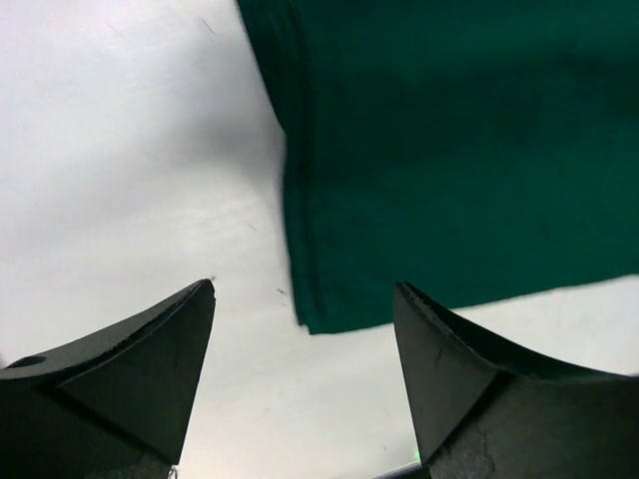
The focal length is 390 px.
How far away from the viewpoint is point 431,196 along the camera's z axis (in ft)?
0.807

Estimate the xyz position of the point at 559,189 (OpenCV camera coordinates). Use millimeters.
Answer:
(163, -37, 262)

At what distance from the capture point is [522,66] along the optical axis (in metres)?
0.220

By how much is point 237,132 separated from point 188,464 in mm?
267

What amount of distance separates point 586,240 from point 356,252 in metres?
0.177

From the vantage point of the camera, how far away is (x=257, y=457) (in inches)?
12.86

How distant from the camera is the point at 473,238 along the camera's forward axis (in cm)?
26.6

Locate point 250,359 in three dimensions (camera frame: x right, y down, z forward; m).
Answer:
(-0.048, 0.083, 0.280)

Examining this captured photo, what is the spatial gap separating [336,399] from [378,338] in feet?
0.214

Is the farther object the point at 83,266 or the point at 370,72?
the point at 83,266

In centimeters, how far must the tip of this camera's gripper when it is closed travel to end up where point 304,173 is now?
9.1

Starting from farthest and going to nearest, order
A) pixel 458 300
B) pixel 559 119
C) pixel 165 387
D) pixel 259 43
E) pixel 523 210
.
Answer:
pixel 458 300, pixel 523 210, pixel 559 119, pixel 259 43, pixel 165 387

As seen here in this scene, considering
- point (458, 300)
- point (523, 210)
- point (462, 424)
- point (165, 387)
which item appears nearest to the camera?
point (462, 424)

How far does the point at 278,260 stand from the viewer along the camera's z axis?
0.250 metres

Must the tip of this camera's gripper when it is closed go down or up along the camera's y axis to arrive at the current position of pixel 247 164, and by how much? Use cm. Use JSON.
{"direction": "up", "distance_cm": 6.2}

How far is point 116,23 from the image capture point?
0.180 m

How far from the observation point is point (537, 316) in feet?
1.039

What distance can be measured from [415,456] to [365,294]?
8.01 inches

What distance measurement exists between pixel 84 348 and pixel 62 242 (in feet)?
0.550

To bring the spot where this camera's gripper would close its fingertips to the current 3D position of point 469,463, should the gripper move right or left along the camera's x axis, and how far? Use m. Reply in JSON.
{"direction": "right", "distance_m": 0.035}

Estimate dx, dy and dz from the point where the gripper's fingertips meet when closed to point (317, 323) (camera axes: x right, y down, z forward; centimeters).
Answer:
(0.5, 3.8, 12.5)

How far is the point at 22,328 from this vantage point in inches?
9.32

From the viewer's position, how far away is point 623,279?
31.7 cm

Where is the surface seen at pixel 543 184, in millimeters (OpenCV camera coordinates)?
(150, -40, 258)

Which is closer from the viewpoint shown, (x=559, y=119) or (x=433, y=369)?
(x=433, y=369)

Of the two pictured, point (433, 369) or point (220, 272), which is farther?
point (220, 272)

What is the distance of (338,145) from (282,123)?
3.4cm
